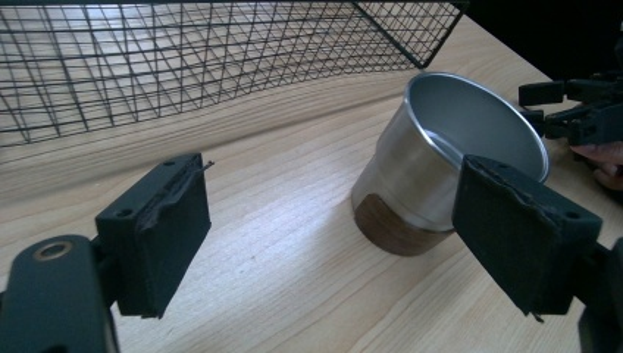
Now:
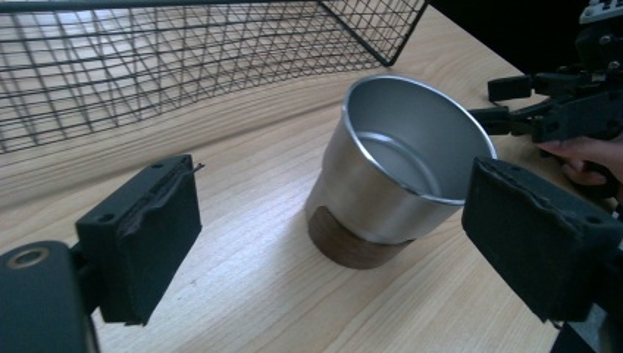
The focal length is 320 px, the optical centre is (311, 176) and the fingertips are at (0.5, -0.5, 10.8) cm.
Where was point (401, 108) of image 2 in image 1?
[452, 105]
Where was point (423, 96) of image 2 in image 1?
[474, 95]
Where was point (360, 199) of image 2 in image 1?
[416, 184]
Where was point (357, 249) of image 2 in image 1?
[405, 234]
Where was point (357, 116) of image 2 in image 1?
[416, 109]
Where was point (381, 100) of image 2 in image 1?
[434, 97]
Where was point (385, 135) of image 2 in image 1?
[431, 131]
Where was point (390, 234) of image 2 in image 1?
[438, 220]
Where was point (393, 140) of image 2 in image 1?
[438, 136]
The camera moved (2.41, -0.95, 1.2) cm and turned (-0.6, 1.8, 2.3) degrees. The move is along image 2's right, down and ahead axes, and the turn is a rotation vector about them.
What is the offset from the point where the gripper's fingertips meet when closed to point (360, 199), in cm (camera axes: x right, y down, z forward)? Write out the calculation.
Match in image 1: (416, 184)
Lens distortion: small
Corrected for the turn = (416, 184) rotated by (0.6, -1.8, -2.3) degrees = (405, 177)
Parallax in x = 405 - 360 = 45 px
Pixels from centre = 405 - 311 = 94 px
Depth = (focal length * move right - pixels from centre * move ahead) / parallax = (320 * 2.41 - 94 * 1.2) / 45 = (771.2 - 112.8) / 45 = 658.4 / 45 = 14.6 cm
Right of the camera = (x - centre x) * depth / focal length = (360 - 311) * 14.6 / 320 = 2.2 cm
Down from the camera = (y - centre y) * depth / focal length = (199 - 176) * 14.6 / 320 = 1.0 cm
From the fingertips = (right, down, depth) - fingertips = (2.2, 1.0, 14.6) - (0.5, -0.5, 10.8) = (1.7, 1.5, 3.8) cm
Between the fingers? no
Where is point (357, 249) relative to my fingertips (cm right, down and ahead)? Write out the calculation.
Match in image 1: (405, 234)
Lens distortion: small
Corrected for the turn = (405, 234) rotated by (0.6, -1.8, -2.3) degrees = (396, 226)
Parallax in x = 396 - 357 = 39 px
Pixels from centre = 396 - 311 = 85 px
Depth = (focal length * move right - pixels from centre * move ahead) / parallax = (320 * 2.41 - 85 * 1.2) / 39 = (771.2 - 102) / 39 = 669.2 / 39 = 17.2 cm
Right of the camera = (x - centre x) * depth / focal length = (357 - 311) * 17.2 / 320 = 2.5 cm
Down from the camera = (y - centre y) * depth / focal length = (249 - 176) * 17.2 / 320 = 3.9 cm
From the fingertips = (right, down, depth) - fingertips = (2.5, 3.9, 17.2) - (0.5, -0.5, 10.8) = (2.0, 4.4, 6.4) cm
Between the fingers? no
